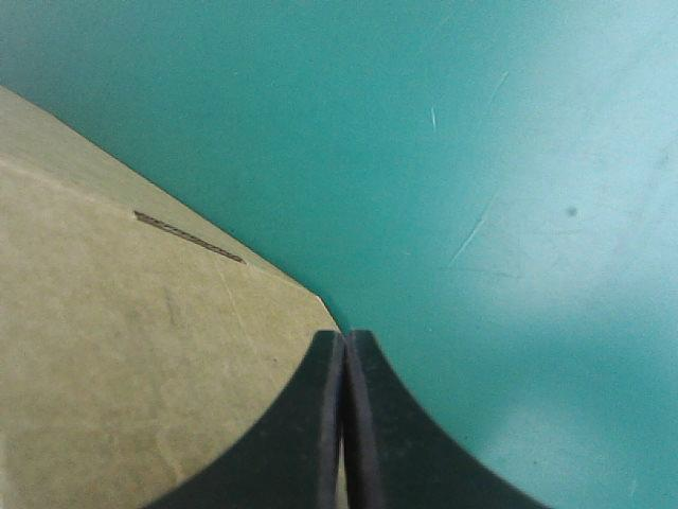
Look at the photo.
[request] Give me the depth of the bare teal-green cover at pixel (507, 159). (in inches)
[reply] 9.0 inches
[request] Could you work out how far sideways the hand needs to shift to line up with the bare teal-green cover at pixel (507, 159)? (in inches)
[reply] 2.8 inches right
